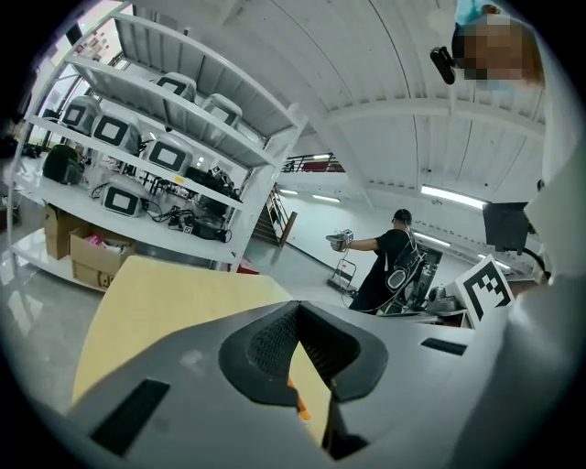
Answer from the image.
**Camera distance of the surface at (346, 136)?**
It's roughly 85.8 in from the lens.

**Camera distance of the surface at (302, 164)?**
It's roughly 218.8 in from the lens.

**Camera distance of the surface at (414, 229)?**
It's roughly 149.3 in from the lens.

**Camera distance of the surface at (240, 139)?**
It's roughly 31.3 in from the lens.

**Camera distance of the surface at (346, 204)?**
It's roughly 187.2 in from the lens.

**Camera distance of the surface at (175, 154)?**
It's roughly 27.4 in from the lens.

